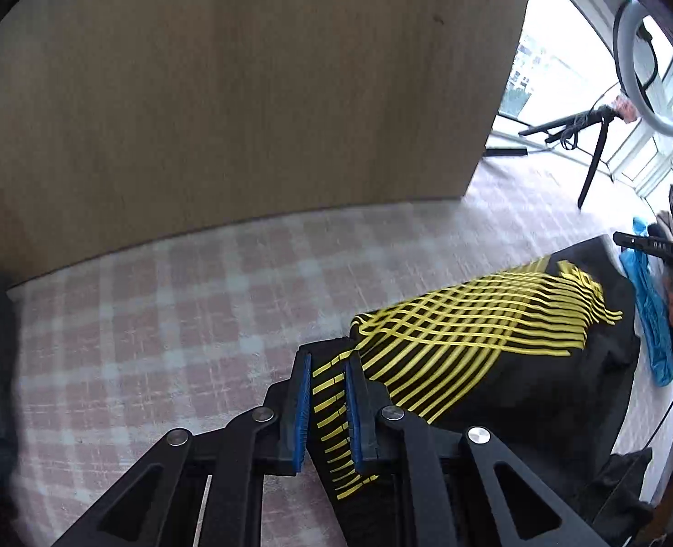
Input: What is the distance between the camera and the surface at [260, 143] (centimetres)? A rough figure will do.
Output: approximately 13 centimetres
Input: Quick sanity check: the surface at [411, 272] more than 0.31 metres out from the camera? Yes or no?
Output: no
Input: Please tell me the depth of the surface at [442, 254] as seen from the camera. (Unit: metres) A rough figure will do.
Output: approximately 0.19 metres
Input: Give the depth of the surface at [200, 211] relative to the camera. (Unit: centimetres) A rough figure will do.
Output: approximately 15 centimetres
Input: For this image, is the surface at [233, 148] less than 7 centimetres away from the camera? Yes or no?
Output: no
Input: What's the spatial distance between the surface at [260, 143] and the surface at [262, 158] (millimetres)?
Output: approximately 10 millimetres
